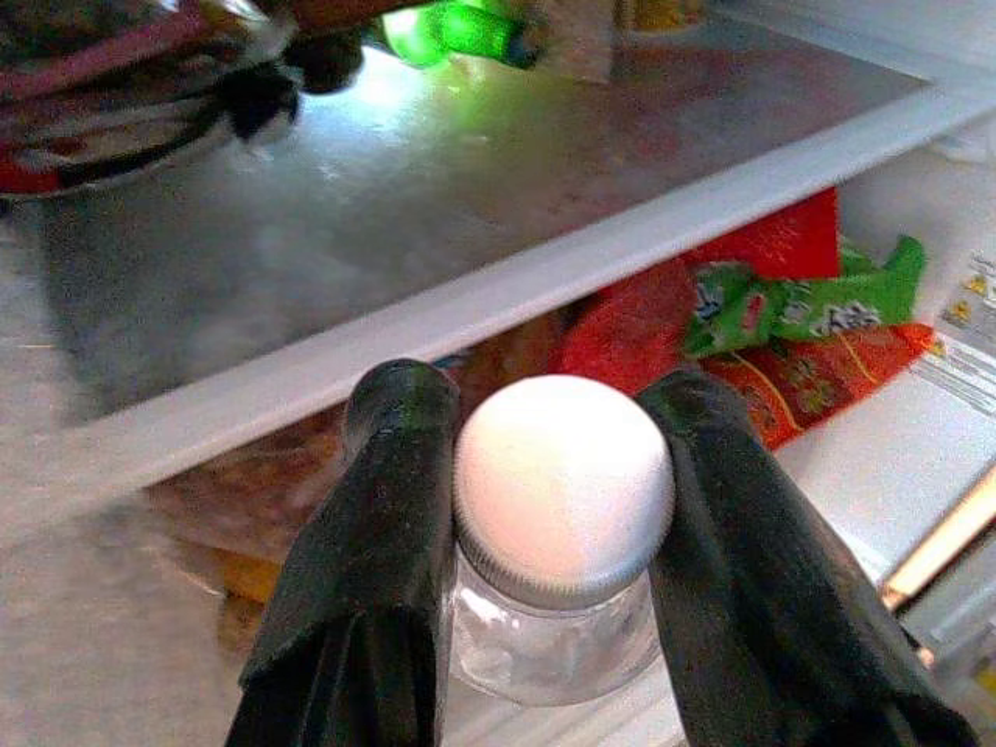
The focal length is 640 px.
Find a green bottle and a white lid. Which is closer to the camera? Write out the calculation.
Green bottle: pixel (424, 35), depth ≈ 45.0 cm
White lid: pixel (562, 473), depth ≈ 7.5 cm
Comparison: 7.5 < 45.0
Answer: white lid
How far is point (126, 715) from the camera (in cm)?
18.2
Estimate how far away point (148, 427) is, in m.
0.229
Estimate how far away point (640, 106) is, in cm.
40.3
